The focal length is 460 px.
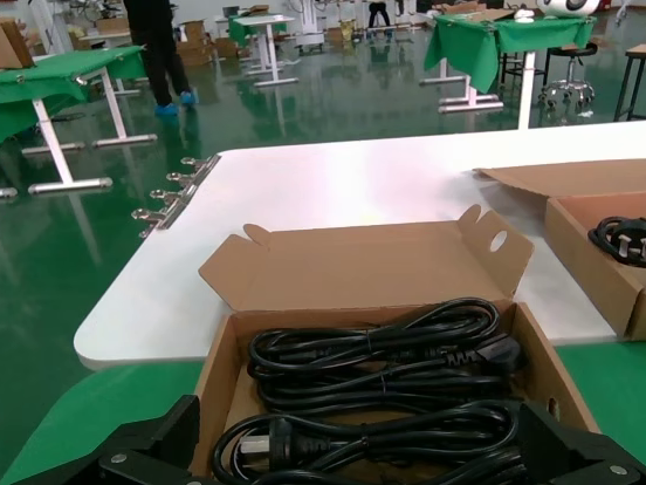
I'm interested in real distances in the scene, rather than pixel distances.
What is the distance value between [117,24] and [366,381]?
228.73 inches

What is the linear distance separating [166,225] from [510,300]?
0.457 m

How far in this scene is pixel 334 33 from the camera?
19.848ft

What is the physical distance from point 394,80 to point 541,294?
4552 mm

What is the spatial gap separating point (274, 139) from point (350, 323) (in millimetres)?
3047

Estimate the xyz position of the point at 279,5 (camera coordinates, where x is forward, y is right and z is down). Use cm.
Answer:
(588.4, -56.8, -308.0)

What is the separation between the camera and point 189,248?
56.7cm

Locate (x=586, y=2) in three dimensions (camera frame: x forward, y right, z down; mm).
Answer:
(2272, 1362, -1235)

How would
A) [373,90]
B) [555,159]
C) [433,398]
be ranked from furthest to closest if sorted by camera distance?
[373,90] > [555,159] > [433,398]

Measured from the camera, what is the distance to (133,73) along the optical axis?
10.820 ft

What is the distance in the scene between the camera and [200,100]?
4.638 metres

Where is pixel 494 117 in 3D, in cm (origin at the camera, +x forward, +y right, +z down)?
(323.8, 123.5, -89.7)

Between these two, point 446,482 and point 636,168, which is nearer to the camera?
point 446,482

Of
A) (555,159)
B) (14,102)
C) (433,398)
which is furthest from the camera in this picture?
(14,102)

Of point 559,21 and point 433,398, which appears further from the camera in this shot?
point 559,21

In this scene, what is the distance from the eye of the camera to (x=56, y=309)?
1.765 m

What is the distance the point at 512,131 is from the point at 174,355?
67.7 cm

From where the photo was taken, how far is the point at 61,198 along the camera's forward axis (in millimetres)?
2740

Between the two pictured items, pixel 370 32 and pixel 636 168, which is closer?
pixel 636 168

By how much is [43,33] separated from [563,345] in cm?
610.4

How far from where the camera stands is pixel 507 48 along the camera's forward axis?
2.402 metres

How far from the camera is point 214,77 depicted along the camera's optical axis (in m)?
5.643

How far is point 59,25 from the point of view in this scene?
16.328 feet
